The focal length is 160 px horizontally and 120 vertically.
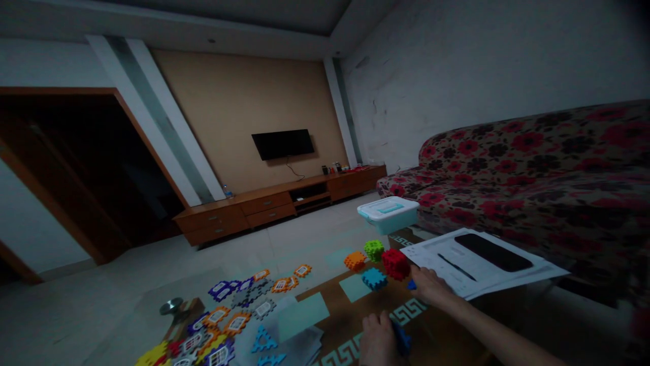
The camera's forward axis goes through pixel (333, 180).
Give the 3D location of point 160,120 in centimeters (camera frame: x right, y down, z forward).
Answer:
(-164.0, -75.3, 152.4)

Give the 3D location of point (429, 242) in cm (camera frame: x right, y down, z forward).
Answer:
(35.5, 30.6, 59.1)

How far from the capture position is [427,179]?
4.674 feet

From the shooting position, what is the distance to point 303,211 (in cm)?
209.9

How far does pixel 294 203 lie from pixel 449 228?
1571mm

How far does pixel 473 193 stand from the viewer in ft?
3.468

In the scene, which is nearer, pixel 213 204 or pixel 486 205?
pixel 486 205

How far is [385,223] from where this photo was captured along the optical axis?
0.668 meters

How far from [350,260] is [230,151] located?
2.120 meters

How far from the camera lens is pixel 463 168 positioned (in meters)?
1.392

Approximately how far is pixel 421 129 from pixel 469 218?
4.679ft

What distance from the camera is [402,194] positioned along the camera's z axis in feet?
4.104

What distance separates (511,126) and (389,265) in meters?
1.500

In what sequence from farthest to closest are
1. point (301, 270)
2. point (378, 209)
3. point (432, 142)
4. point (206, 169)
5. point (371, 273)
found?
point (206, 169) > point (432, 142) > point (378, 209) > point (301, 270) > point (371, 273)

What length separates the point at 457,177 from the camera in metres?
1.399

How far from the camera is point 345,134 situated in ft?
8.698

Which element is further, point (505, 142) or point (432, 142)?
point (432, 142)

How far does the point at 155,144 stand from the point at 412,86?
275.6 cm

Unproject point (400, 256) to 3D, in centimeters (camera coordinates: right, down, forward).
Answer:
(19.0, 28.4, 45.1)

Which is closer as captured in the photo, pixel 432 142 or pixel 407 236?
pixel 407 236

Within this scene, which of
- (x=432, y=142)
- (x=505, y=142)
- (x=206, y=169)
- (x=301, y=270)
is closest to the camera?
(x=301, y=270)

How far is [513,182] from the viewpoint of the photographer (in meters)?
1.141

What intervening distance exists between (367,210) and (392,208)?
11.2cm
